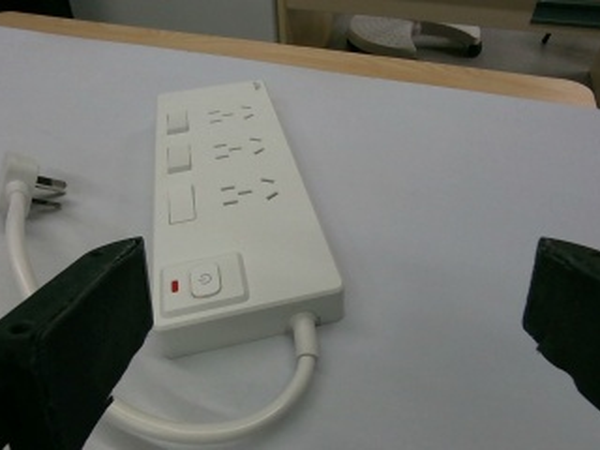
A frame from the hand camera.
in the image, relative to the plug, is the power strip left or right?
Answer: right
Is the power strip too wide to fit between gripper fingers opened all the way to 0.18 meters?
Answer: no
